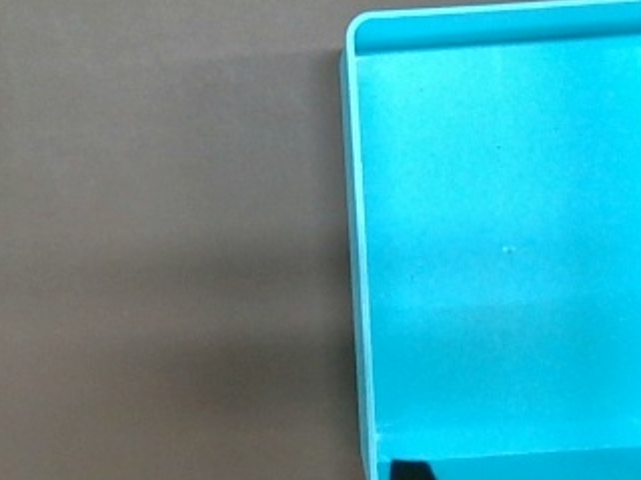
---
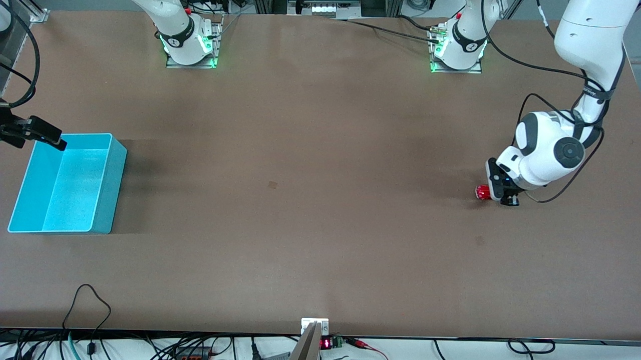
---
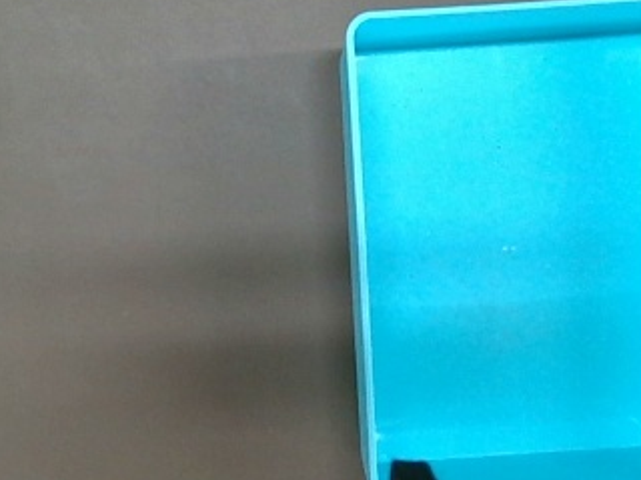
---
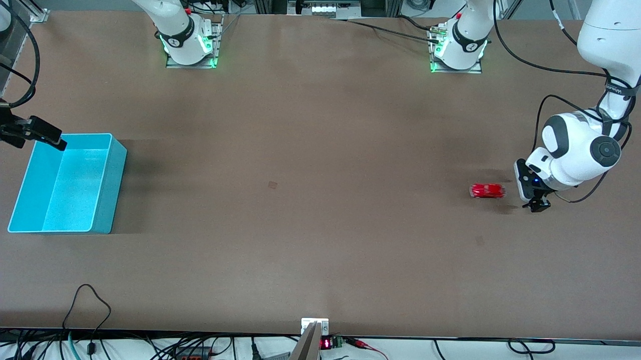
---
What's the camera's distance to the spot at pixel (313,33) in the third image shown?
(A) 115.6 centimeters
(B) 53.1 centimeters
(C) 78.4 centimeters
B
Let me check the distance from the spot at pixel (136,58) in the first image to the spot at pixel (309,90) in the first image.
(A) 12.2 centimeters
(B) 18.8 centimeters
A
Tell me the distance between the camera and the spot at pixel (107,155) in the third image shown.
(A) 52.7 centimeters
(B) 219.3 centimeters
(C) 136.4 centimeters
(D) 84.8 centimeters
A
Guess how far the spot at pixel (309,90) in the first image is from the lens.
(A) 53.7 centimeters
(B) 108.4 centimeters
A
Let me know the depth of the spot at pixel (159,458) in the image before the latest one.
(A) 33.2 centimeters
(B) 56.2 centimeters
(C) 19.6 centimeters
B
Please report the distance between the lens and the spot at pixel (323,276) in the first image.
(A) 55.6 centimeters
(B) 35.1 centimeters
A
